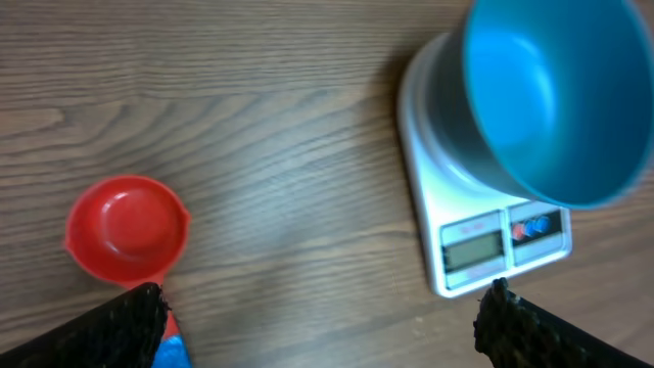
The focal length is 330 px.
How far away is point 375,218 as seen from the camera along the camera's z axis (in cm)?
27.4

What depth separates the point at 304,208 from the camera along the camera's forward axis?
25.7 centimetres

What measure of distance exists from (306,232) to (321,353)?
93 mm

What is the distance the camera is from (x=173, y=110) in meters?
0.234

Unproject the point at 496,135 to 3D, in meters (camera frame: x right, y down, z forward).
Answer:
(0.138, -0.041, 0.273)

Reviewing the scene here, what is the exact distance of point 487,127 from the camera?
27.0 cm

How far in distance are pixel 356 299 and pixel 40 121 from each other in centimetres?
25.0

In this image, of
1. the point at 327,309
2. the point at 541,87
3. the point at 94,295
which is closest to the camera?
the point at 94,295

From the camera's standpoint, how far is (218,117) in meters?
0.243

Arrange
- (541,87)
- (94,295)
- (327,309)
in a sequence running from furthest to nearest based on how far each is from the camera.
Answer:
(541,87)
(327,309)
(94,295)

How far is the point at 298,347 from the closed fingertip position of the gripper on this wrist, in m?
0.177

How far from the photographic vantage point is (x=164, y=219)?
21.7 cm

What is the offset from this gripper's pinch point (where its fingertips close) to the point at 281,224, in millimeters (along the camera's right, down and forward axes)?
(-35, -4, 155)

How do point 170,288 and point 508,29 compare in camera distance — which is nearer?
point 170,288

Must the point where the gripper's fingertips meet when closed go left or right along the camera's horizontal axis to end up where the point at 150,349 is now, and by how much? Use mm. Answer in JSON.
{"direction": "left", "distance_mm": 47}

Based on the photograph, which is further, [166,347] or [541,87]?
[541,87]

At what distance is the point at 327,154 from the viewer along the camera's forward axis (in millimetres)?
265

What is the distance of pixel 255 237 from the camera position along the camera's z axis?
244mm

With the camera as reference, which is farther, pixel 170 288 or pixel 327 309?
pixel 327 309

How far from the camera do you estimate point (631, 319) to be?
35.3cm

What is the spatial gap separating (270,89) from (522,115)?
212 millimetres

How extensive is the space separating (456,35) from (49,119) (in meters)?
0.264

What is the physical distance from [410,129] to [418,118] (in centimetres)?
1.1

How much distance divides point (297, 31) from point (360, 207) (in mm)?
150

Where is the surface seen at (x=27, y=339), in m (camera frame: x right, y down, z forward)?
(-0.183, 0.094, 0.200)

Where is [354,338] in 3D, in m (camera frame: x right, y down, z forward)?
(0.020, 0.121, 0.261)

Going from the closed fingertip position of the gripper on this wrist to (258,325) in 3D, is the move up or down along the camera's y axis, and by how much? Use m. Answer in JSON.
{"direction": "down", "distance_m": 0.068}
